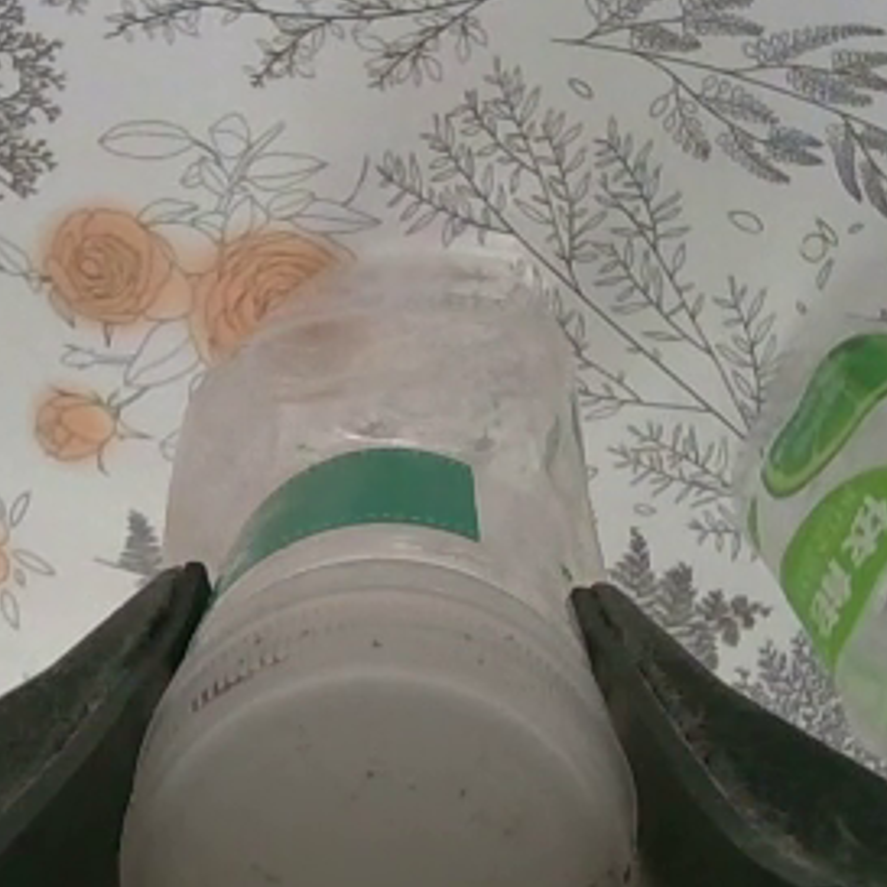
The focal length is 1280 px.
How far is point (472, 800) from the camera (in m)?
0.101
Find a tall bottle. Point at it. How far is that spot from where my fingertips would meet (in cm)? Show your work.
Where the fingertips would meet: pixel (387, 598), depth ≈ 14.9 cm
Tall bottle: pixel (378, 843), depth ≈ 10.1 cm
Forward = object depth − fingertip depth = 10.1 − 14.9 = -4.8 cm
Right of the fingertips ≈ 0.0 cm
Down from the fingertips ≈ 1.3 cm
Total distance = √(forward² + right² + down²) = √((-4.8)² + 0.0² + 1.3²) = 5.0 cm
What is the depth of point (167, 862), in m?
0.103
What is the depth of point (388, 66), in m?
0.277
